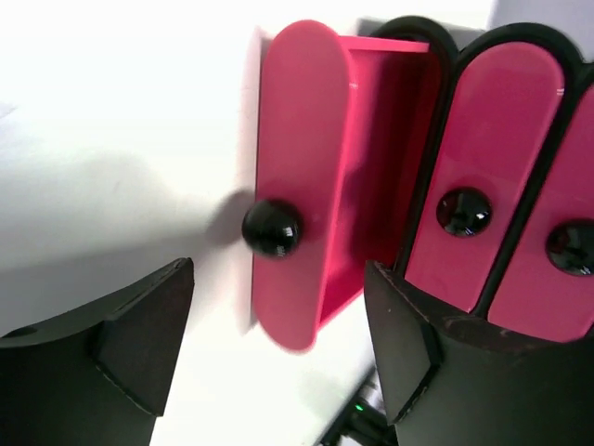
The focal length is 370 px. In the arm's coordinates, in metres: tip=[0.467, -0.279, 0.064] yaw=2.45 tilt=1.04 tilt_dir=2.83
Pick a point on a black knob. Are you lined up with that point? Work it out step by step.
Black knob: pixel (273, 223)
Where the gripper would land if lowered vertically: (199, 236)
Offset right in the image ≈ 0.020 m
Offset up in the image ≈ 0.005 m
Image right, in the arm's axes = (cos(yaw), sin(yaw)) = (cos(2.45), sin(2.45)) = (-0.770, 0.638)
Image up, in the arm's axes = (-sin(yaw), cos(yaw)) = (-0.638, -0.770)
Move = offset right × image right + offset up × image up = 0.020 × (-0.770, 0.638) + 0.005 × (-0.638, -0.770) = (-0.019, 0.009) m
New position = tip + move = (0.467, -0.279) + (-0.019, 0.009) = (0.448, -0.270) m
Length of the move = √((-0.019)² + 0.009²) = 0.021 m
Lined up (within 0.02 m)? 0.021 ≥ 0.02, so no
